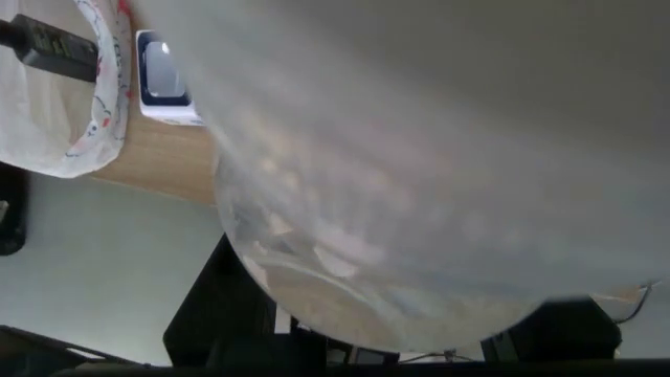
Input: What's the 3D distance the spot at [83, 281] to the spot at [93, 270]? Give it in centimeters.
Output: roughly 8.9 centimeters
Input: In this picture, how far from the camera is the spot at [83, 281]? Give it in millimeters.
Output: Roughly 1621 millimeters from the viewpoint.
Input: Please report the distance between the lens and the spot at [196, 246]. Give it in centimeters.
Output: 142.7 centimeters or so.
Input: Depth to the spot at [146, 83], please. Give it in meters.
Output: 0.430 meters.
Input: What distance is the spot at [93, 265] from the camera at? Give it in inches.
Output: Estimated at 63.0 inches.
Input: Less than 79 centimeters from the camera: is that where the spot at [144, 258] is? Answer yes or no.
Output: no
